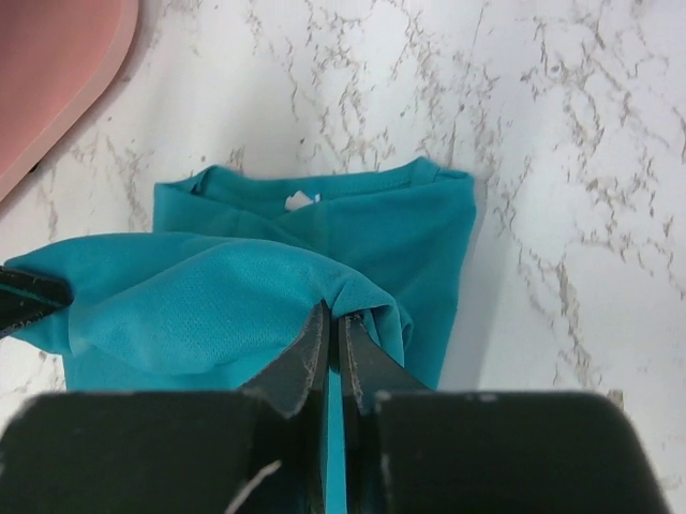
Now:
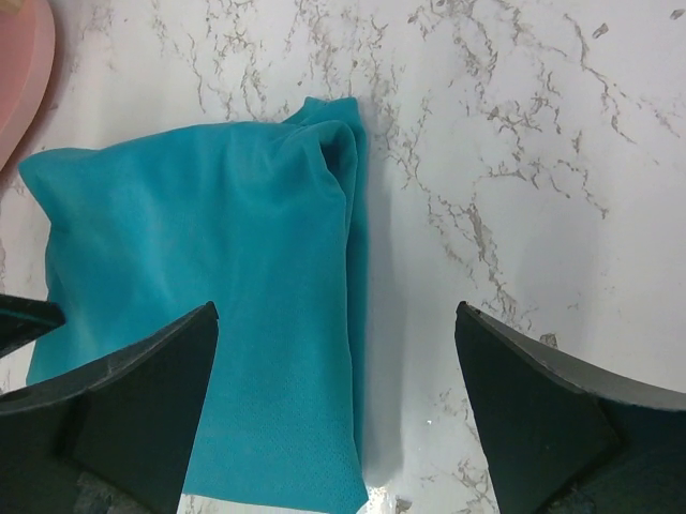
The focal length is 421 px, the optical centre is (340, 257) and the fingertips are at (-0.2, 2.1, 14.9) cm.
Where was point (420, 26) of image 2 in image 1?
[532, 86]
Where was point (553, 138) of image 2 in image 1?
[646, 219]
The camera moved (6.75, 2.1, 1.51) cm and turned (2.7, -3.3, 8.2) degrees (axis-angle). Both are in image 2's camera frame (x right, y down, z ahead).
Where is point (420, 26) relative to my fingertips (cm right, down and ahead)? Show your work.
Match in image 1: (532, 86)
Lens distortion: small
With the camera's turn undone = (532, 86) rotated by (-2.7, 3.3, -8.2) degrees = (532, 77)
Disparity in x = 532 - 420 = 112 px
Pixels from centre = 532 - 340 = 192 px
Depth = (focal length * move right - pixels from centre * move ahead) / disparity = (421 * 6.75 - 192 * 1.51) / 112 = (2841.75 - 289.92) / 112 = 2551.83 / 112 = 22.8 cm
Right of the camera ~ 4.4 cm
Down from the camera ~ -12.7 cm
Offset = (right, down, depth) - fingertips = (4.4, -12.7, 22.8) - (-0.2, 2.1, 14.9) = (4.6, -14.8, 7.9) cm
Between the fingers? no
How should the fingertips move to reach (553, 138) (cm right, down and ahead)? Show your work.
Match in image 1: (646, 219)
Lens distortion: small
With the camera's turn undone = (646, 219) rotated by (-2.7, 3.3, -8.2) degrees = (675, 191)
Disparity in x = 675 - 553 = 122 px
Pixels from centre = 675 - 340 = 335 px
Depth = (focal length * move right - pixels from centre * move ahead) / disparity = (421 * 6.75 - 335 * 1.51) / 122 = (2841.75 - 505.85) / 122 = 2335.9 / 122 = 19.1 cm
Right of the camera ~ 9.8 cm
Down from the camera ~ -5.5 cm
Offset = (right, down, depth) - fingertips = (9.8, -5.5, 19.1) - (-0.2, 2.1, 14.9) = (10.0, -7.6, 4.2) cm
Between the fingers? no
